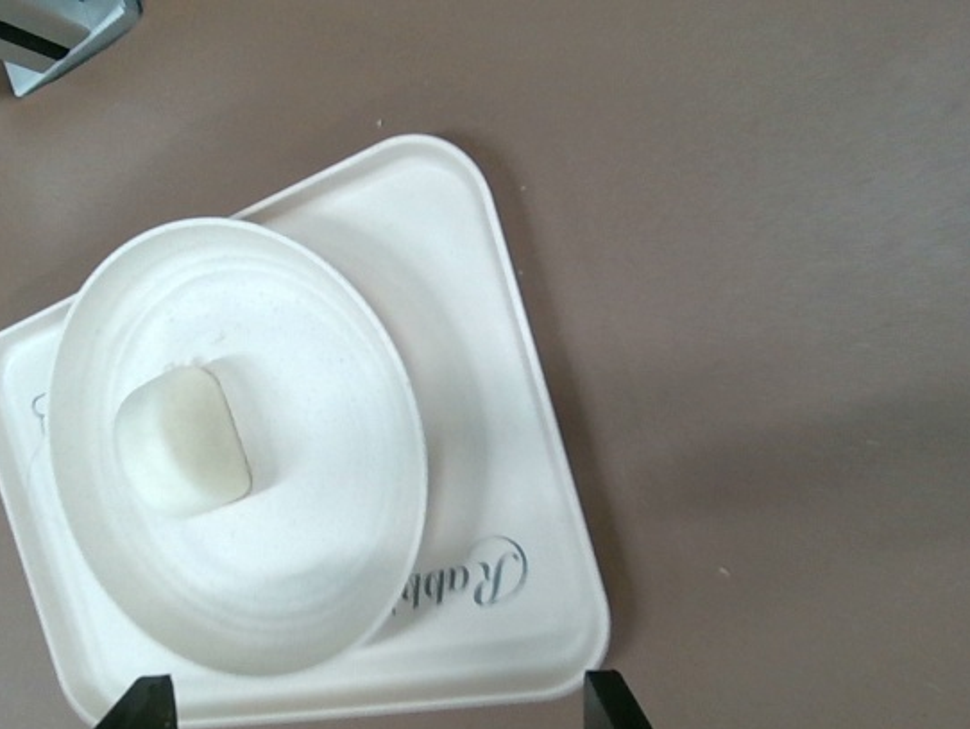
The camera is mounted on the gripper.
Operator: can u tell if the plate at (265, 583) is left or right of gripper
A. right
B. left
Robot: B
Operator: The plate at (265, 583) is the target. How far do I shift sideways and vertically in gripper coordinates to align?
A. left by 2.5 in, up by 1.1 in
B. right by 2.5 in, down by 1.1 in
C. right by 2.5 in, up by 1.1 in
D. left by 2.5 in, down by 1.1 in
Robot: D
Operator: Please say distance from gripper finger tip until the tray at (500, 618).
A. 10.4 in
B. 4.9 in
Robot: B
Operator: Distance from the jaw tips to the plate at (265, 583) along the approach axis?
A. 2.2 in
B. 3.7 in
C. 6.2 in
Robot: C
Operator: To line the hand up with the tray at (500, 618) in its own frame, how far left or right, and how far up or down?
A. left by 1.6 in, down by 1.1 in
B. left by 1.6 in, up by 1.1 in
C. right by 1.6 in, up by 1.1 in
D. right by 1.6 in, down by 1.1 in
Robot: D
